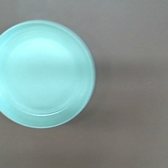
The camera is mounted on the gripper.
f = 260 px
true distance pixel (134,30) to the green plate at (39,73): 19.3 centimetres
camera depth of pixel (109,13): 46.9 centimetres
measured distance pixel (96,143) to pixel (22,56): 22.5 centimetres
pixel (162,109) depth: 51.4 centimetres
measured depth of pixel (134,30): 47.8 centimetres
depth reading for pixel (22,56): 47.8 centimetres
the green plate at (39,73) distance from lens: 48.6 centimetres
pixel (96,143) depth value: 52.5 centimetres
